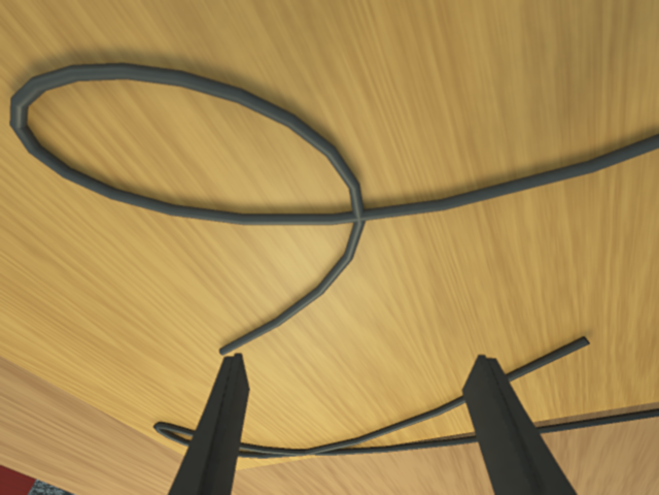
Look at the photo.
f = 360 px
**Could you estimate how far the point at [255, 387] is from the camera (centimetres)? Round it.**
Approximately 20 centimetres

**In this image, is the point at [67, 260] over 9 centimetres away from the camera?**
Yes

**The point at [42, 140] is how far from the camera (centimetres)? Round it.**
Approximately 11 centimetres

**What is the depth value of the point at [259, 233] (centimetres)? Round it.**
Approximately 13 centimetres

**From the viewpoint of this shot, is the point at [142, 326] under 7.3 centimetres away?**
No

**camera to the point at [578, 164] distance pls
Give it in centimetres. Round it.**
Approximately 11 centimetres

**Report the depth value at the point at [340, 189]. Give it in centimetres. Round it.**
Approximately 12 centimetres

